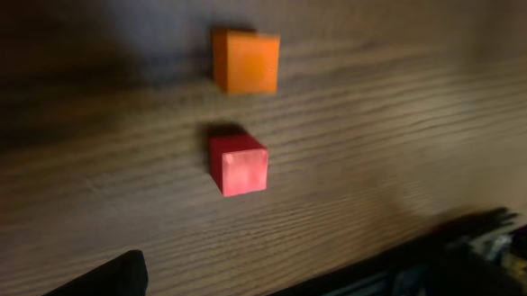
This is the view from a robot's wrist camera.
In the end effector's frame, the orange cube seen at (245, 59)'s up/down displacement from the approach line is 0.06 meters up.
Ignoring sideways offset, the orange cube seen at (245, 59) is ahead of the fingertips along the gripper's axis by 0.07 meters.
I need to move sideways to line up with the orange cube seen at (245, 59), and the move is 0.02 meters to the left.
